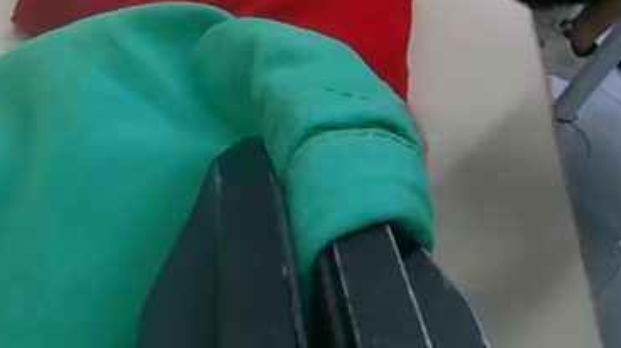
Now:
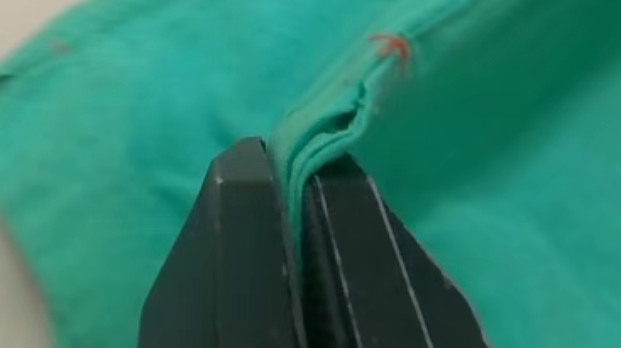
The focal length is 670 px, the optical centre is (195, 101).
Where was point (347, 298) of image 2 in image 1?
on the gripper
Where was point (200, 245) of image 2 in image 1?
on the gripper
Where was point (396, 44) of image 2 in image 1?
moved
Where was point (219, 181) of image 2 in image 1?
on the gripper
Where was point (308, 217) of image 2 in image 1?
on the gripper
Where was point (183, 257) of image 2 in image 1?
on the gripper
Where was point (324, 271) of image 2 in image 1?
on the gripper
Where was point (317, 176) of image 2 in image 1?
on the gripper
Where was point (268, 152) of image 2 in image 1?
on the gripper
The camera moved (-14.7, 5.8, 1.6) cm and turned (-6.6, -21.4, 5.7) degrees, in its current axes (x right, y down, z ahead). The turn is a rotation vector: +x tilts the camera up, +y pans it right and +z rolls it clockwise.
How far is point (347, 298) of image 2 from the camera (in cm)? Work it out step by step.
Match in image 1: it moves with the camera, so can't triangulate
Estimated depth ~ 6.2 cm
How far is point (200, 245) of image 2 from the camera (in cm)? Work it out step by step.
Match in image 1: it moves with the camera, so can't triangulate
Estimated depth ~ 6.8 cm
